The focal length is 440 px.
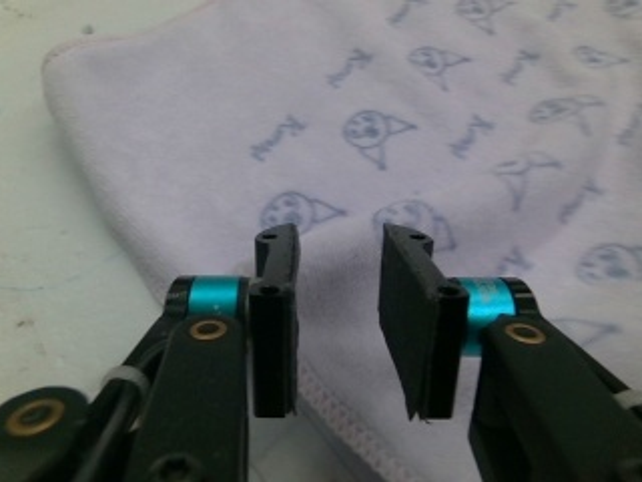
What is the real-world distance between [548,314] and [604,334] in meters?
0.02

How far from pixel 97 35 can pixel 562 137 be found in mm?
214

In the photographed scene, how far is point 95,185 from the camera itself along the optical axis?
154 mm

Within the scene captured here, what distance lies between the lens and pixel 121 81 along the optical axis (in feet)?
0.58

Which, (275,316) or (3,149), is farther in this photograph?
(3,149)

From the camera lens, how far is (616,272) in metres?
0.16

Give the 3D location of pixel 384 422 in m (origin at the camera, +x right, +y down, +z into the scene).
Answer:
(0.015, 0.043, 0.104)

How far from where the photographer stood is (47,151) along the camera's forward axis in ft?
0.53

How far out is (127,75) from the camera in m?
0.18

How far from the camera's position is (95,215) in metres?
0.15

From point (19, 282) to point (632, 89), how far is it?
273mm

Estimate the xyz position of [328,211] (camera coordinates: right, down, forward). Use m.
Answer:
(0.002, -0.011, 0.159)

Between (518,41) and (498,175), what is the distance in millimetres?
102

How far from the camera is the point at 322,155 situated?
172 mm

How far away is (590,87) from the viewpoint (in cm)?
21.3

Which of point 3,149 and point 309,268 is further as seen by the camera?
point 3,149

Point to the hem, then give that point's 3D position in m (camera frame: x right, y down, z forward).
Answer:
(334, 402), at (0.003, 0.038, 0.103)

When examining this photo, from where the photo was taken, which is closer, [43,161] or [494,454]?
[494,454]
